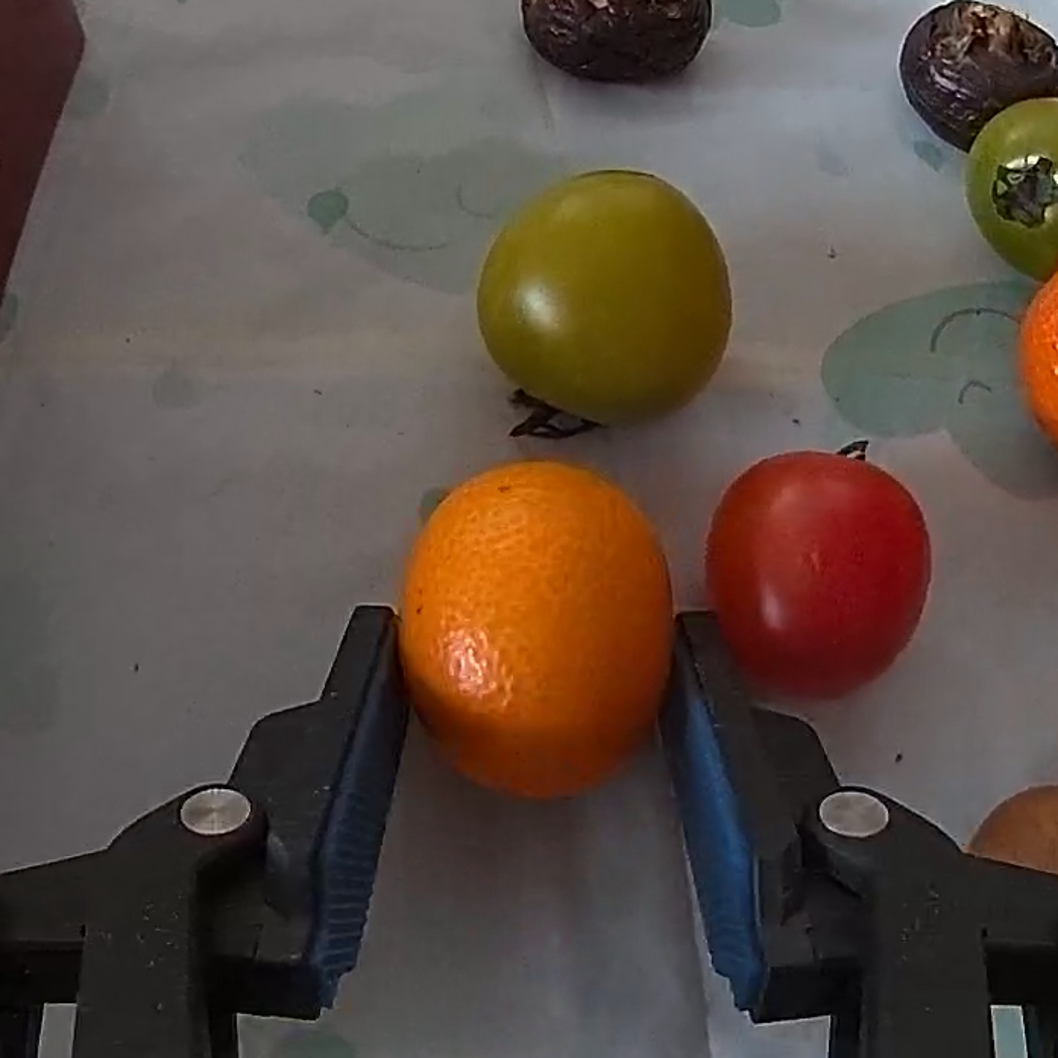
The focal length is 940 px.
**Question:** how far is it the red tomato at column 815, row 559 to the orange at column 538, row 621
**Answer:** 36 mm

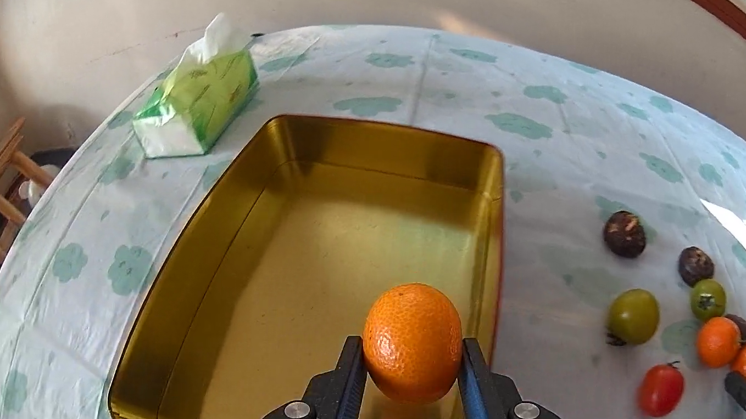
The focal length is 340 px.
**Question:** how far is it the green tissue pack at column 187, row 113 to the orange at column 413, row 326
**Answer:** 292 mm

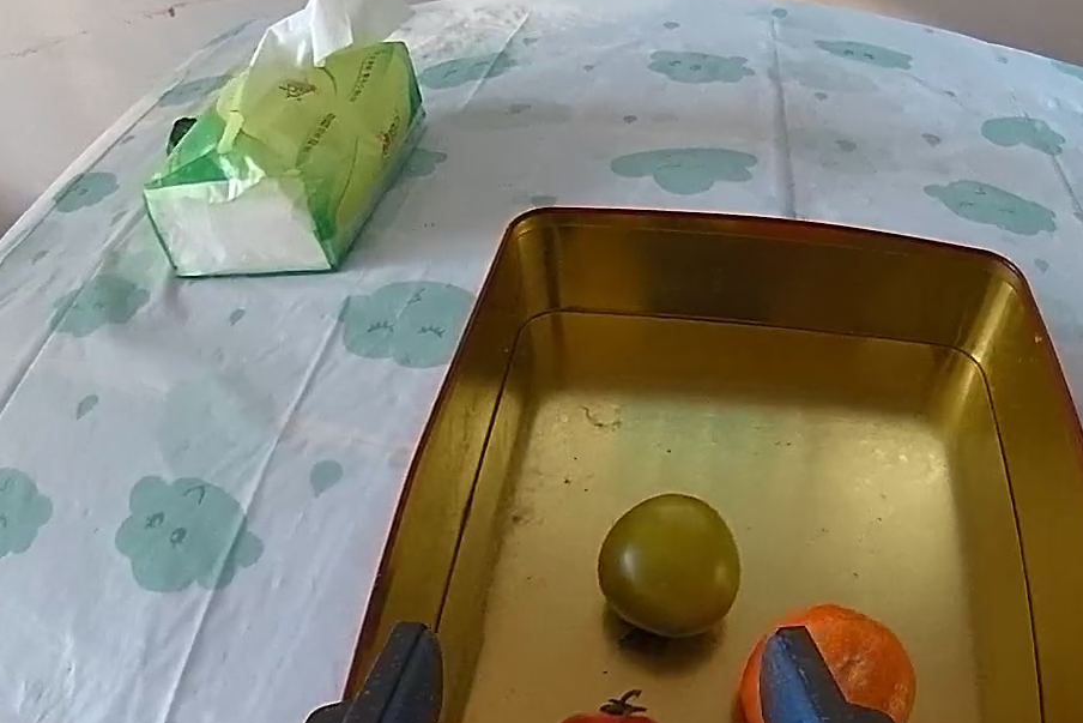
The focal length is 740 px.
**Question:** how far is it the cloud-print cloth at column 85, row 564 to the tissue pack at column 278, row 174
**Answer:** 171 mm

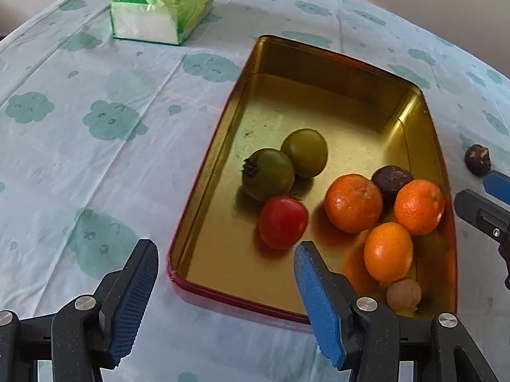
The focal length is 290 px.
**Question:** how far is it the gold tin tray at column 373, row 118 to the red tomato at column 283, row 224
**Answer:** 178 mm

